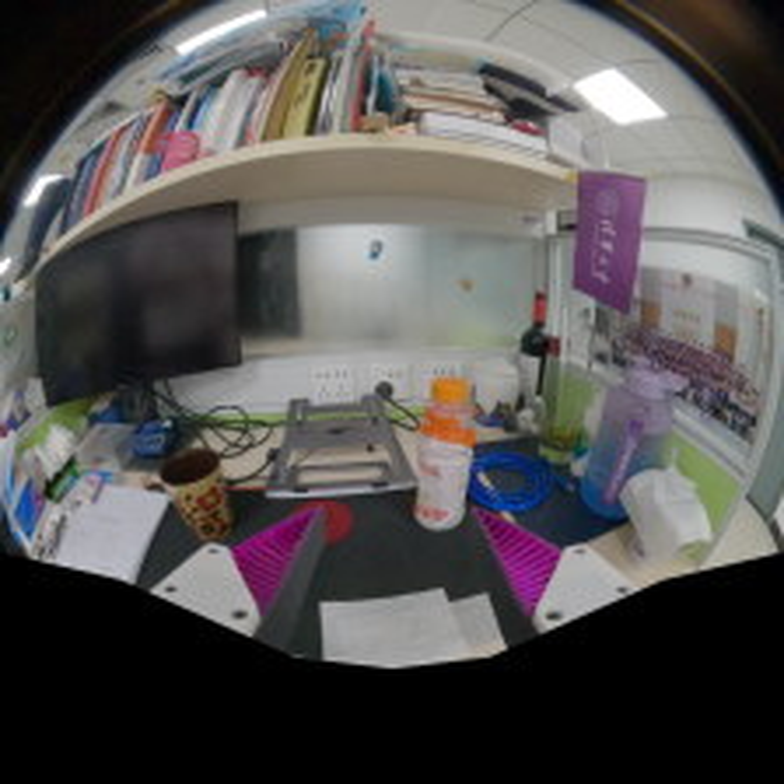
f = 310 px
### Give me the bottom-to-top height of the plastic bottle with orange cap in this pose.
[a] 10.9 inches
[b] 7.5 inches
b

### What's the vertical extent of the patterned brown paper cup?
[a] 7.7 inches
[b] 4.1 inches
b

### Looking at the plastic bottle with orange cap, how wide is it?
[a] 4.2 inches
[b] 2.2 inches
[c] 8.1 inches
b

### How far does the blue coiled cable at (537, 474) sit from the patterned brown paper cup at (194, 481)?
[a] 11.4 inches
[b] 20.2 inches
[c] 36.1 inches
b

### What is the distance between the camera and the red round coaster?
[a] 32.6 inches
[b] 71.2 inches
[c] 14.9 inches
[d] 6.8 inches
c

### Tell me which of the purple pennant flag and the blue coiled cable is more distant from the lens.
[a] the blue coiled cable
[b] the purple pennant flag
a

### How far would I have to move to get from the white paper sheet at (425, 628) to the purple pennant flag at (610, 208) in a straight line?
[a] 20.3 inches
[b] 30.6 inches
a

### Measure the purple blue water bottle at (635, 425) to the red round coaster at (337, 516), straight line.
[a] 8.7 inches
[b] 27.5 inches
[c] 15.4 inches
c

